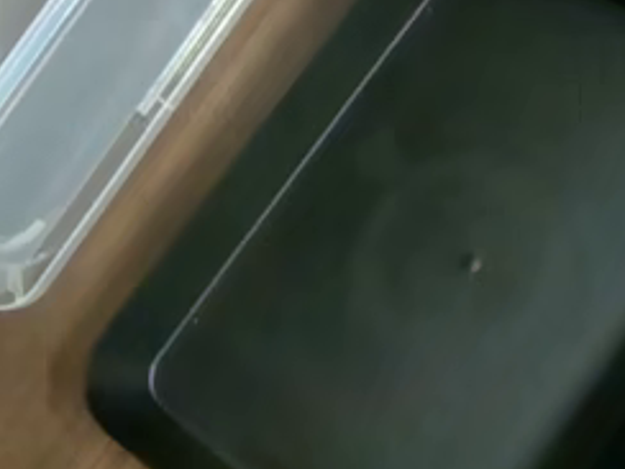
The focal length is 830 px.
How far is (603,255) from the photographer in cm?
32.6

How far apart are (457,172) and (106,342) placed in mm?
155

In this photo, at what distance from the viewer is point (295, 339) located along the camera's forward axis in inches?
13.63

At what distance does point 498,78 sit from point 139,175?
0.161 m

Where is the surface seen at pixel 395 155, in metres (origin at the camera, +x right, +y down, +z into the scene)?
(0.036, -0.033, 0.351)

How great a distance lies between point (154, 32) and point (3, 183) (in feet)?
0.278

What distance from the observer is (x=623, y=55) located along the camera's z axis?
33.7 cm

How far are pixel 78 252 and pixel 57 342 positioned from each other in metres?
0.040

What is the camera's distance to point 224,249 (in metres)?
0.350

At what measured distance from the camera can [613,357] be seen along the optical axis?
318 millimetres

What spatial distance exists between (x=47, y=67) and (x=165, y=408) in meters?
0.145

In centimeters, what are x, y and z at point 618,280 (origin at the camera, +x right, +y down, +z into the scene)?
(12.3, 1.8, 32.3)

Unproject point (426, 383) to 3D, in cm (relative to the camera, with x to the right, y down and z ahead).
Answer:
(4.6, 6.0, 33.2)

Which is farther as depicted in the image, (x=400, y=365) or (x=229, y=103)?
(x=229, y=103)

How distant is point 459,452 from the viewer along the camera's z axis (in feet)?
1.064

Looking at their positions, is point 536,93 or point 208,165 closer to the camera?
point 536,93

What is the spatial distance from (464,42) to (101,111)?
6.05 inches

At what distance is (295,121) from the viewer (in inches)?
13.70

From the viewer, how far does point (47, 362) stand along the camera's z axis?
370 millimetres

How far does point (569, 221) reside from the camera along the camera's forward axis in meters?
0.331
